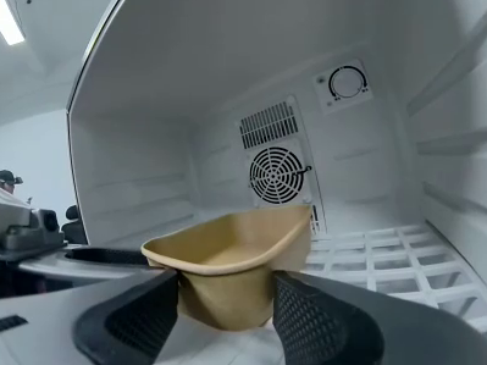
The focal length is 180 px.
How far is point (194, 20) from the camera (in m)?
0.12
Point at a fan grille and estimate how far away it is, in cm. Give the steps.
Location: (275, 170)
Edges: (249, 175), (303, 175)
Size in the image = 303 − 249 = 54 px
Physical size ≈ 8.1 cm
Depth = focal length × physical size ÷ size in the image = 180 × 8.1 ÷ 54 = 27.0 cm
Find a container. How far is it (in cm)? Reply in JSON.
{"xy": [216, 269], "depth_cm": 8.3}
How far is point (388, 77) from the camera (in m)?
0.15
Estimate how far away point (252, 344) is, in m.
0.23
